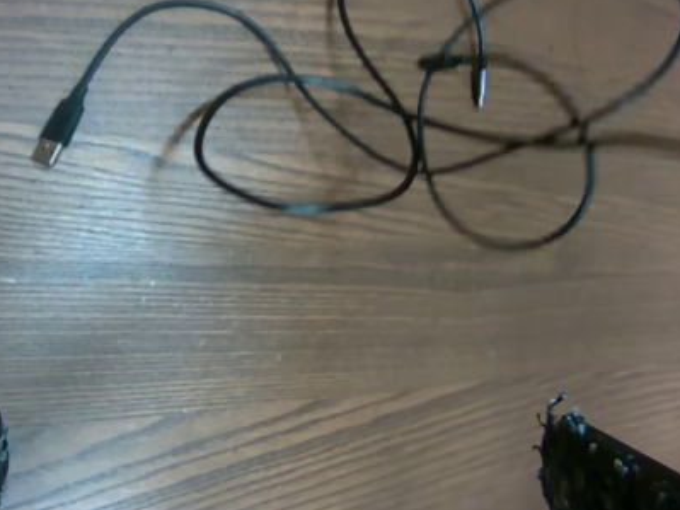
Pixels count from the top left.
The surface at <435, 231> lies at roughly 43.9 cm from the camera.
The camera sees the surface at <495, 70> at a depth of 47.6 cm.
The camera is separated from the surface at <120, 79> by 31.0 cm.
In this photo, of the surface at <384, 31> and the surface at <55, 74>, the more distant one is the surface at <384, 31>.
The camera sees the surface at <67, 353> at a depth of 29.5 cm.
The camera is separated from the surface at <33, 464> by 28.6 cm.
